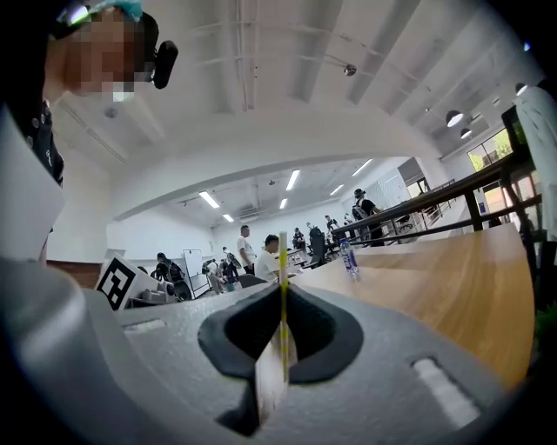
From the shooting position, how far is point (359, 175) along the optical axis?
512.1 centimetres

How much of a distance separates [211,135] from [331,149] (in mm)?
2014

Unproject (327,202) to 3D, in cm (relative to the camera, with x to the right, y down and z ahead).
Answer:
(209.1, -75.6, 574.5)

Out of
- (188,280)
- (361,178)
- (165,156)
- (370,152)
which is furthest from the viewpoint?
(361,178)

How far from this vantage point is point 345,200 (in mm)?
5567

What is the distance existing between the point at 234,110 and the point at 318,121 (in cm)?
157.4

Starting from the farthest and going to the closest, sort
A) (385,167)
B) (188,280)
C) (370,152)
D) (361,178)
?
(361,178) > (385,167) > (188,280) > (370,152)

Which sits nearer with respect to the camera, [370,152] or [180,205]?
[370,152]

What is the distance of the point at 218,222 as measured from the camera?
5.37 meters

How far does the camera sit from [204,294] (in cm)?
401.6

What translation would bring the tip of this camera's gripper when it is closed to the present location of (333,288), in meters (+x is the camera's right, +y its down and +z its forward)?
(0.274, 0.298, 0.497)

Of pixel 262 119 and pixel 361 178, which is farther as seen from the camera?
pixel 361 178

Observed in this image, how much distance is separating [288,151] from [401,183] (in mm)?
4750

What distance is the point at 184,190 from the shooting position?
1.64 meters

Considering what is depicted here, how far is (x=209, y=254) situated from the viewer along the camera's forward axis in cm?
515.0

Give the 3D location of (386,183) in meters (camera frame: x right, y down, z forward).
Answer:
(4.252, -1.447, 4.389)

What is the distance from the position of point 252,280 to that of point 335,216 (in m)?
5.14

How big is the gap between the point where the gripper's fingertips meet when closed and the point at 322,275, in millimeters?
875

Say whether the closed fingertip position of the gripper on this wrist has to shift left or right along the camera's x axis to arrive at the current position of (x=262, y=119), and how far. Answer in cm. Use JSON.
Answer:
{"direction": "left", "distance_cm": 32.8}

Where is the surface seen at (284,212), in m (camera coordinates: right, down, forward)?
(0.113, -0.296, 5.447)

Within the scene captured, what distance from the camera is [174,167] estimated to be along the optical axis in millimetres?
1632

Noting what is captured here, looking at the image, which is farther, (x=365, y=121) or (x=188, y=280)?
(x=188, y=280)

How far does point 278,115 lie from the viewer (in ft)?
6.70

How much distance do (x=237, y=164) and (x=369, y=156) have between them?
257.2 cm

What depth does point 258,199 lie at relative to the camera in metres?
5.20

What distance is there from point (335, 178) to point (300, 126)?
389.2 cm

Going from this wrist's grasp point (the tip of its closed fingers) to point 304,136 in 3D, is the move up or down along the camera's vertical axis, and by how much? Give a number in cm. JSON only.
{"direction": "up", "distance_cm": 145.5}
